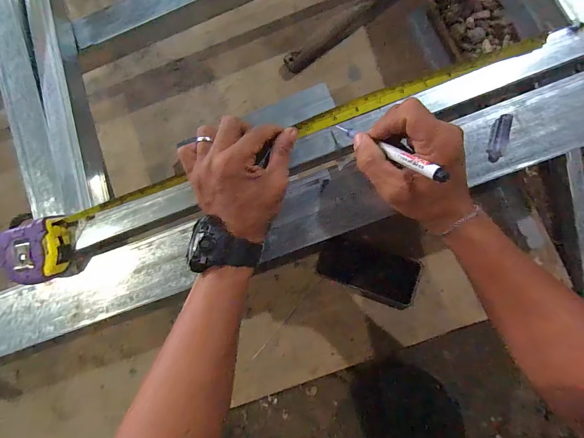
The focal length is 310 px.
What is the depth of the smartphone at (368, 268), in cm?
51.1
